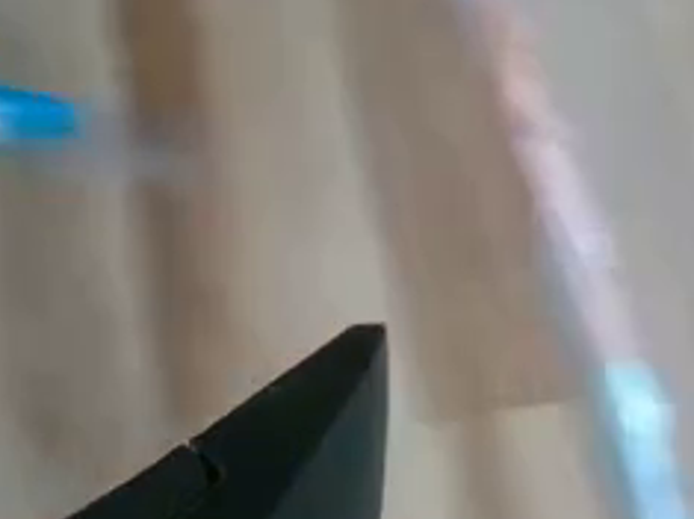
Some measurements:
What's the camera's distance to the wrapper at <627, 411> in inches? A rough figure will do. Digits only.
7

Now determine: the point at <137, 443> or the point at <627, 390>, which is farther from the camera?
point at <627, 390>

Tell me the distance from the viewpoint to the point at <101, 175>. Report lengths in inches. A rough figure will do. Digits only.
7

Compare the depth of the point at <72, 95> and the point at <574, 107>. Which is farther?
point at <574, 107>

